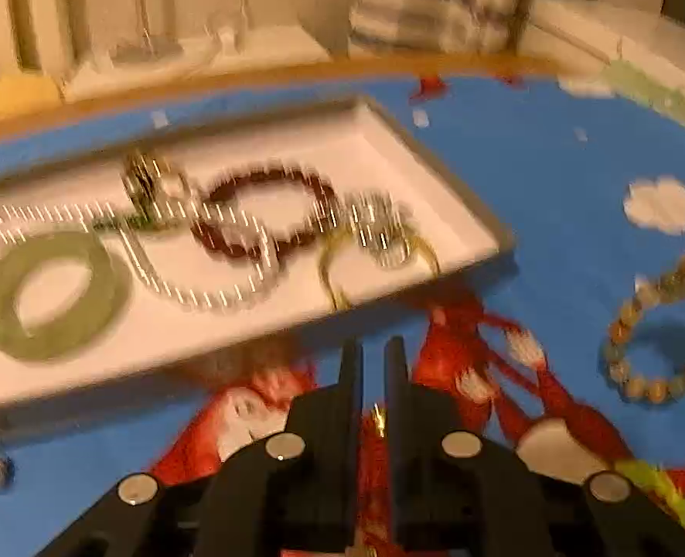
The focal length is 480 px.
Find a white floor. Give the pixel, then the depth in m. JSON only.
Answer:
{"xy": [386, 172], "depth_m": 0.304}

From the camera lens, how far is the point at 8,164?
0.292 metres

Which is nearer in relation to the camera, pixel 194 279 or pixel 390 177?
pixel 194 279

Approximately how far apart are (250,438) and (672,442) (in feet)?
0.618

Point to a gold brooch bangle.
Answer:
[384,239]

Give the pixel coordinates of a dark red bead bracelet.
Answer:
(268, 212)

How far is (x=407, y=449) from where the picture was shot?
3.26 inches

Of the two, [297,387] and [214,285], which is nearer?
[297,387]

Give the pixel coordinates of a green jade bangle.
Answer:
(52,297)

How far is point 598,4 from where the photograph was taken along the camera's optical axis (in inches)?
23.95

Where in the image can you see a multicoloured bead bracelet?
(670, 328)

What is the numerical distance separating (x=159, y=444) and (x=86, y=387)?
38 mm

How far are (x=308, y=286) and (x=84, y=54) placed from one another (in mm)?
994

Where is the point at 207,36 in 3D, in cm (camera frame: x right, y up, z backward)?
(-30.3, 51.8, -91.6)

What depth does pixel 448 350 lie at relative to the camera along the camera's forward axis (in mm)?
212

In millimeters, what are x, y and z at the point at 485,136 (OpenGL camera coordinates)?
(113, 111, -352)

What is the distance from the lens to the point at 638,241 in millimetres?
273

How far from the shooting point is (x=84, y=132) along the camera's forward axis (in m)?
0.318

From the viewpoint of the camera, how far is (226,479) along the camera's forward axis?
7.5 centimetres

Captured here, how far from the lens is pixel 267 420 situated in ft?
0.601

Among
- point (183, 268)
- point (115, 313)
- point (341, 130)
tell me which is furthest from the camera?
point (341, 130)

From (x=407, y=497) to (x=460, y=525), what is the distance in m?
0.010

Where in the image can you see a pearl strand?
(203, 296)
